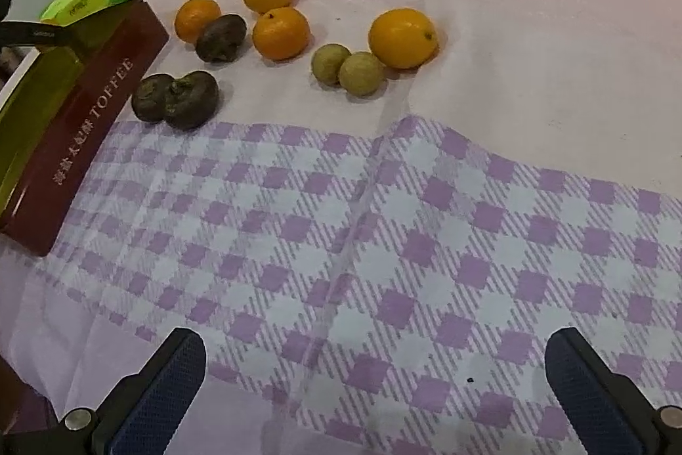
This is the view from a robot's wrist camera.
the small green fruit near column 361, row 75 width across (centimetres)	2
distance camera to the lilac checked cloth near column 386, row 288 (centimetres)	15
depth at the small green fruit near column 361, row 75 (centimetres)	21
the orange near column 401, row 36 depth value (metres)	0.20
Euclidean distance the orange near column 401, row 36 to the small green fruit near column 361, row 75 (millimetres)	30
